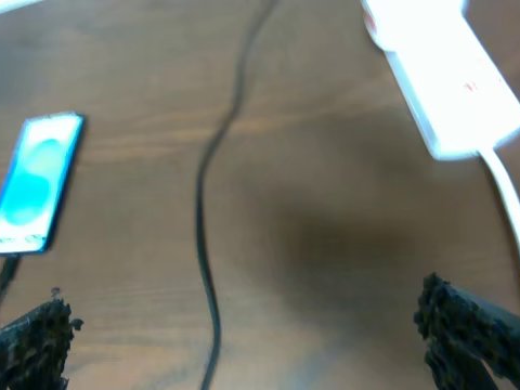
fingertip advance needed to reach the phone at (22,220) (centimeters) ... 22
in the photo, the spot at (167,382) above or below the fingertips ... below
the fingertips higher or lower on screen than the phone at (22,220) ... lower
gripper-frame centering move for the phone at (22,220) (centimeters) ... 20 left and 9 down
